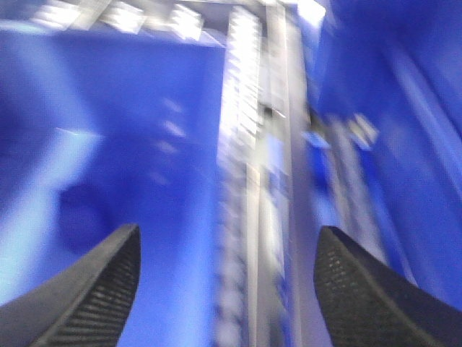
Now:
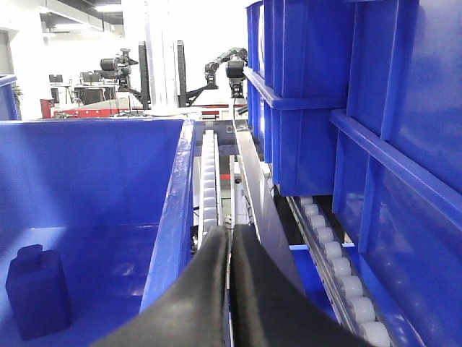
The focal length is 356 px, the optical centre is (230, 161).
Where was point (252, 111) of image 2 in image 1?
out of view
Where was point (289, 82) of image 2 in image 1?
out of view
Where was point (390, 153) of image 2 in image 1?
[433, 117]
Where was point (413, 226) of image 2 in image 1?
[434, 188]
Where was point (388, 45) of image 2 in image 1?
out of view
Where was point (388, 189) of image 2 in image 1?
[420, 142]
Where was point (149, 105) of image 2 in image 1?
out of view
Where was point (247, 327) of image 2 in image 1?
on the gripper
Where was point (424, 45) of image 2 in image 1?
out of view
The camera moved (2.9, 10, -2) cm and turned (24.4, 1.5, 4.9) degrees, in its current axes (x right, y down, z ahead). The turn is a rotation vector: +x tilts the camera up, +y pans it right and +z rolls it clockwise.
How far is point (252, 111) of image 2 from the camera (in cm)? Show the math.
Same point in image 1: out of view, so can't triangulate
Estimated depth ~ 94.0 cm
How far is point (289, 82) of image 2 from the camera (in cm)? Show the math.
Same point in image 1: out of view, so can't triangulate
Estimated depth ~ 55.4 cm
